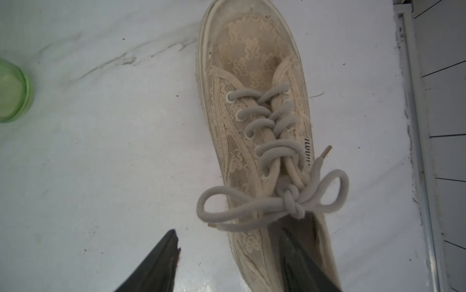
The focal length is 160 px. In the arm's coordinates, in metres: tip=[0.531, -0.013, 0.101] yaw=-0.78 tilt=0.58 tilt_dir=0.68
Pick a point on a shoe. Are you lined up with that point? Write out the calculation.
Shoe: at (251, 84)
Going straight down, the gripper lands at: (222, 206)
Gap right in the image ≈ 0.022 m
Gap up in the image ≈ 0.103 m
Image right, in the arm's axes = (cos(yaw), sin(yaw)) = (cos(-0.78), sin(-0.78)) = (0.711, -0.703)
Image up, in the arm's axes = (-sin(yaw), cos(yaw)) = (0.703, 0.711)
Move = gap right * image right + gap up * image up = 0.022 * (0.711, -0.703) + 0.103 * (0.703, 0.711) = (0.088, 0.058) m
New position = tip + move = (0.531, -0.013) + (0.088, 0.058) = (0.619, 0.045) m
Distance to move = sqrt(0.088^2 + 0.058^2) = 0.105 m
Lined up (within 0.02 m)? 0.105 >= 0.02, so no
